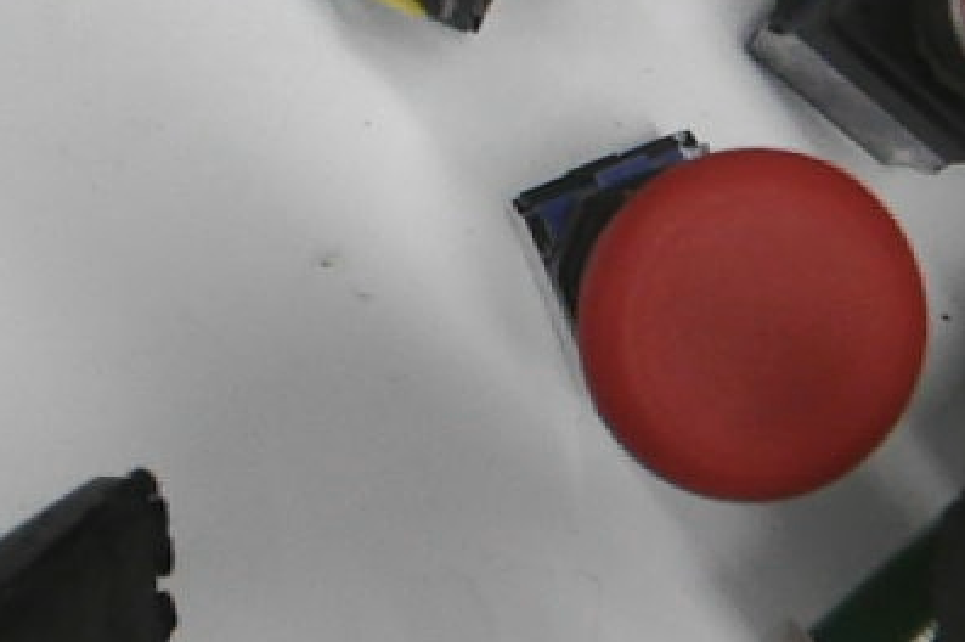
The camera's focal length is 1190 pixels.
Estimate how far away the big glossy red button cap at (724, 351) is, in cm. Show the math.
True size ~ 3.8 cm
Edges: (628, 448), (875, 201)
Size in pixels = sqrt((875 - 628)**2 + (448 - 201)**2) = 349 px
Depth = focal length * true size / size in pixels = 1190 * 3.8 / 349 = 13.0 cm
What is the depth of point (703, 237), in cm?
12.5
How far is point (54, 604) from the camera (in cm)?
9.1
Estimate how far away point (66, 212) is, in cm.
18.7
